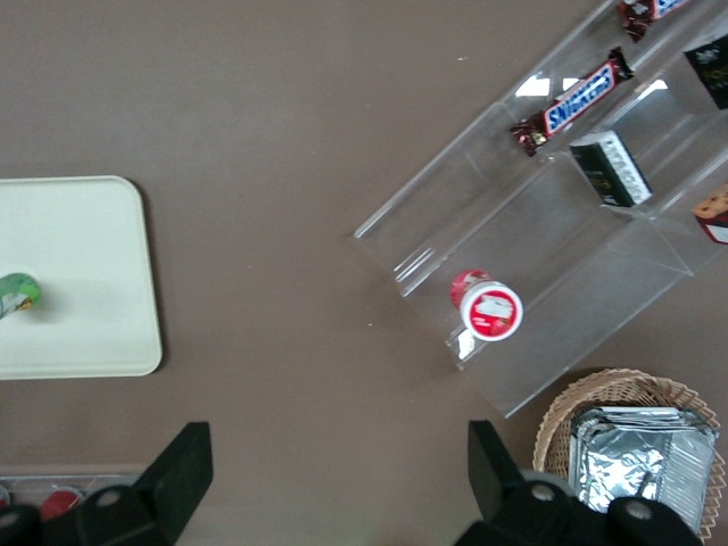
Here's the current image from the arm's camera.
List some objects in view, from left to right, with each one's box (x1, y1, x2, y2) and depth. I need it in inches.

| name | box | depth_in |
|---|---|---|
| green bottle | [0, 273, 41, 318] | 21.6 |
| white rectangular tray | [0, 176, 162, 379] | 22.2 |
| clear plastic tray | [0, 473, 140, 506] | 25.0 |
| clear plastic tray | [355, 0, 728, 415] | 17.0 |
| red white round container | [450, 270, 523, 341] | 15.8 |
| chocolate bar | [511, 48, 634, 156] | 19.4 |
| wicker basket | [533, 369, 726, 540] | 22.6 |
| silver foil package | [569, 407, 718, 531] | 22.0 |
| chocolate bar | [570, 131, 652, 207] | 15.8 |

